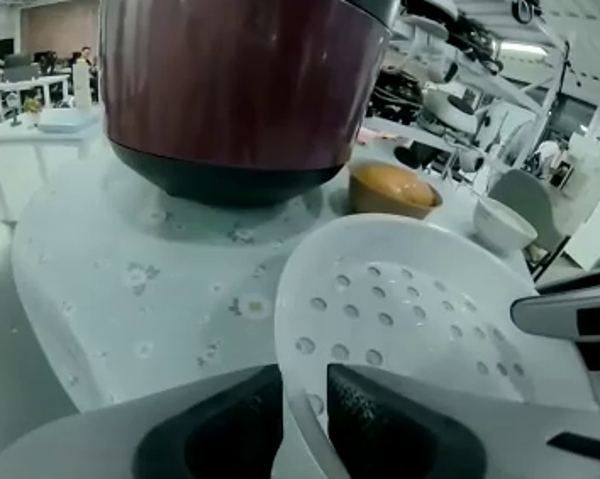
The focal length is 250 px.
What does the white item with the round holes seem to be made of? Probably plastic
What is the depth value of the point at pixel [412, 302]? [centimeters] 17.8
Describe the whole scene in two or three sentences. A table with a pale floral cover stands in a large indoor workspace, holding a shiny dark red appliance, a couple of small bowls and a white item with holes. Gripper jaws reach in from the bottom of the view. Behind the table are other desks, a person in the distance and a clutter of equipment.
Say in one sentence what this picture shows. A gripper's jaws are at the rim of a white piece with holes in it, on a table with a floral cover that also holds a dark red appliance and small bowls.
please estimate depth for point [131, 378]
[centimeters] 11.3
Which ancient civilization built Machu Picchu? The Inca
